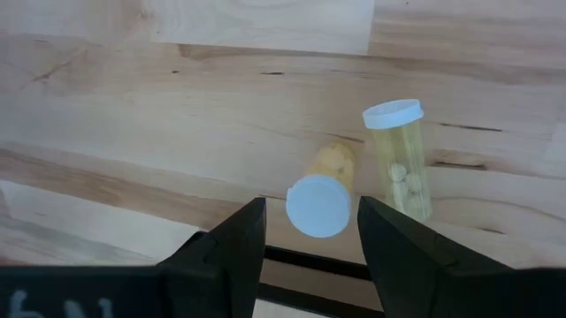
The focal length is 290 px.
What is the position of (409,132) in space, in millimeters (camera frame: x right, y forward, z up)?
(67, 154, 15)

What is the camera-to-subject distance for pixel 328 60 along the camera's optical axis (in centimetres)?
15.4

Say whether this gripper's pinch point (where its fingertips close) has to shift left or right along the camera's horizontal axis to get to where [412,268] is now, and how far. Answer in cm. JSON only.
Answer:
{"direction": "right", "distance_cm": 1.9}

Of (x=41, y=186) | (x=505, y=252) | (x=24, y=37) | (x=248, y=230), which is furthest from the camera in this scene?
(x=41, y=186)

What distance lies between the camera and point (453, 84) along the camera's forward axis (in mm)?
141

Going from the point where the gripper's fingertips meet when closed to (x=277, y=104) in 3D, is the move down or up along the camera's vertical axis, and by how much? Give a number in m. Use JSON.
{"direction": "up", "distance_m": 0.051}

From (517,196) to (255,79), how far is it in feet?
0.512

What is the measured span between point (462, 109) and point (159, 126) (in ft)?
0.603

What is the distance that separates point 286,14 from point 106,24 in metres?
0.120

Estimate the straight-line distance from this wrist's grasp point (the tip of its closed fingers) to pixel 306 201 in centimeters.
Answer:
0.8

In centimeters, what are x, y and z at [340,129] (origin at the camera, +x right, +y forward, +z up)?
(3.1, 16.4, 1.8)

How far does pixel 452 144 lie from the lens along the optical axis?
150mm

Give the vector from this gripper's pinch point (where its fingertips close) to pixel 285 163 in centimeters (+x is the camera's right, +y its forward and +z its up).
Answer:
(-1.0, 7.2, 1.6)

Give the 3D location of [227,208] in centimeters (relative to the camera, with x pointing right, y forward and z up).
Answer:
(-4.1, 20.6, -3.5)

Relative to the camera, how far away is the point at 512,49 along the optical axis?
130mm

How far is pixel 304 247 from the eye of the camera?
0.199m

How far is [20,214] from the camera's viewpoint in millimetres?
281

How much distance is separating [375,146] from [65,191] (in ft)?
0.860

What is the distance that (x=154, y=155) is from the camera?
0.208 m

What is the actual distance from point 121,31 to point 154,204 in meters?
0.125

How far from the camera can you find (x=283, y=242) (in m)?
0.202

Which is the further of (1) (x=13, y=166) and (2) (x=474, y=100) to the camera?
(1) (x=13, y=166)

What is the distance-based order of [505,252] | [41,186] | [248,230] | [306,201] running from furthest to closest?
[41,186]
[505,252]
[306,201]
[248,230]

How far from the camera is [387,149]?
16.0 centimetres

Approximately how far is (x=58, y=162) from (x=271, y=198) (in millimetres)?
188

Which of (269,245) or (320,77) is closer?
(320,77)

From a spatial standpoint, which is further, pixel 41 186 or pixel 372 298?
pixel 41 186
